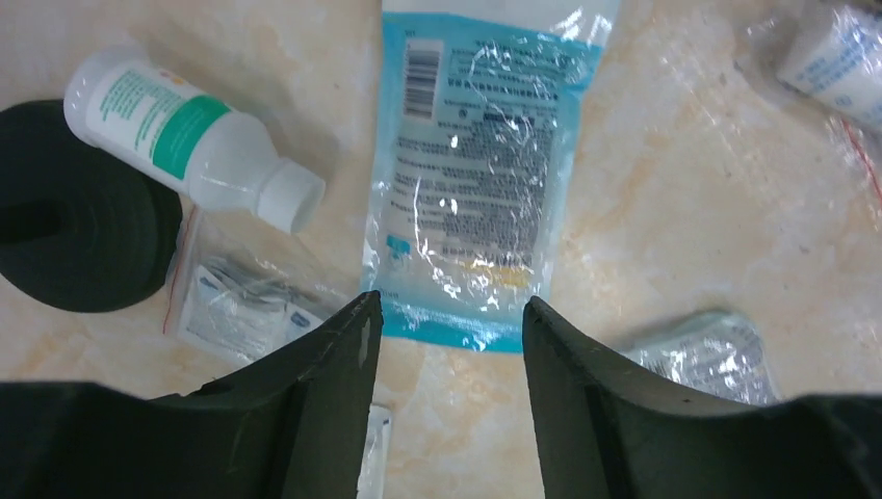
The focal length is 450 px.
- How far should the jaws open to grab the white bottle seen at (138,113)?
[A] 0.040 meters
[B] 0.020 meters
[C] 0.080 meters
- A
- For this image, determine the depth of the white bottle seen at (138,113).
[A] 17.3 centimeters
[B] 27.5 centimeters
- A
